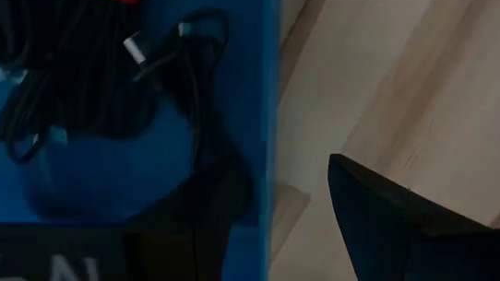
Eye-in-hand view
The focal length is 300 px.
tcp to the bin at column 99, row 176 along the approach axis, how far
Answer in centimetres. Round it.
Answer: 8 cm.
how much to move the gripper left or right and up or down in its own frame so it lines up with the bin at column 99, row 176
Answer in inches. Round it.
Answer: Left by 5 in; down by 2 in.
